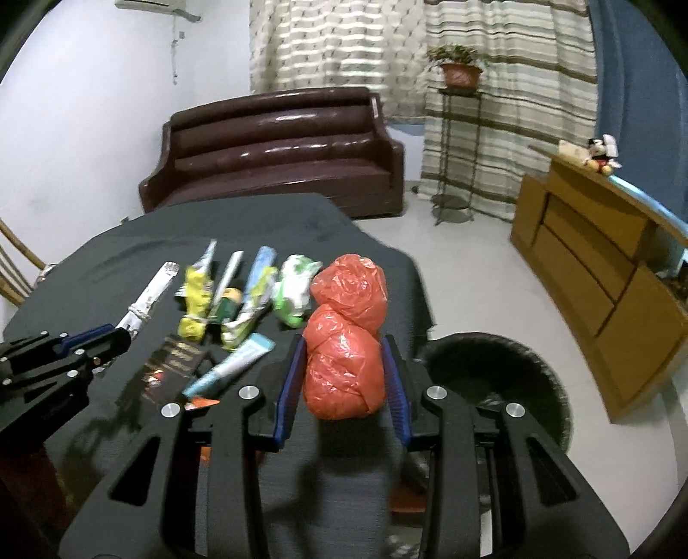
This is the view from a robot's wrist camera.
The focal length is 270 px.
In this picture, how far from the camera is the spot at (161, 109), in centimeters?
The camera is 154.9 centimeters from the spot at (161, 109).
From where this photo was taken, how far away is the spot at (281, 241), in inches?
I'd estimate 14.6 inches.
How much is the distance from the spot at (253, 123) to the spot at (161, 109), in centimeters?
Just about 93.1 centimeters.
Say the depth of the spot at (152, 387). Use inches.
Around 5.8 inches.
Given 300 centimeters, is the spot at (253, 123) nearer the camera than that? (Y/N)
Y
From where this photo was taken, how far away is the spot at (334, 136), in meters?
Roughly 1.960 meters.
